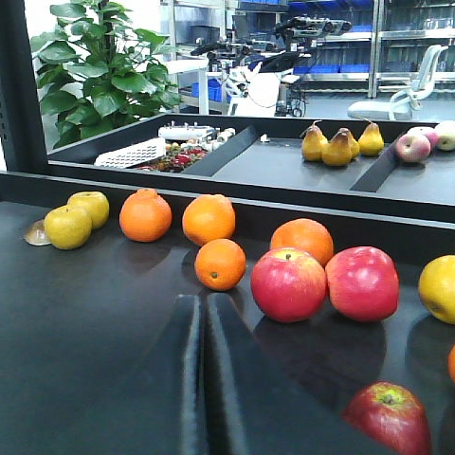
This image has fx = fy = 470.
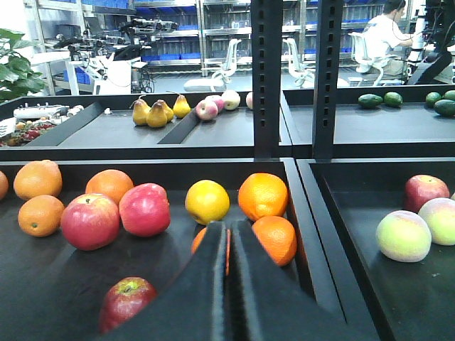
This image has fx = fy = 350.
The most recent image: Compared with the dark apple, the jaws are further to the right in the image.
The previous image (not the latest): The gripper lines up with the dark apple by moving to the right.
